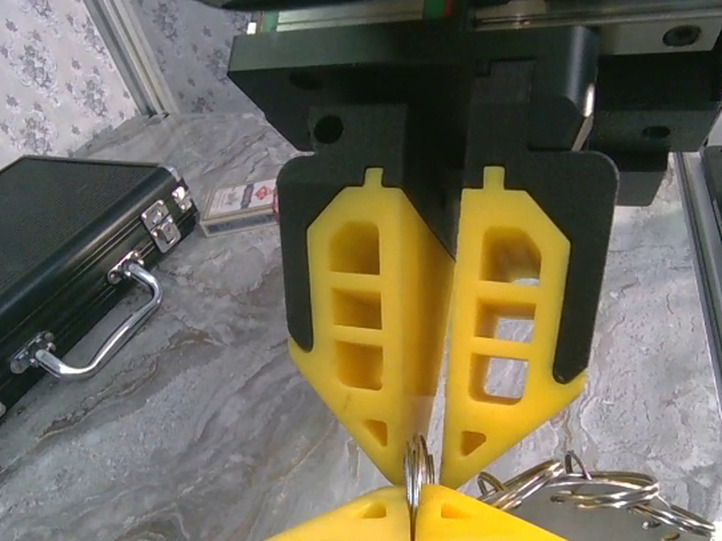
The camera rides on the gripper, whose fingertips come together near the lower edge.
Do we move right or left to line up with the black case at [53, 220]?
left
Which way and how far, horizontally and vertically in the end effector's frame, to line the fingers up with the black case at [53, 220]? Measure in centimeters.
left by 28.5 centimeters, down by 3.5 centimeters
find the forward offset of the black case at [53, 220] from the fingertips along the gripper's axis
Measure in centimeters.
around 33.8 centimeters
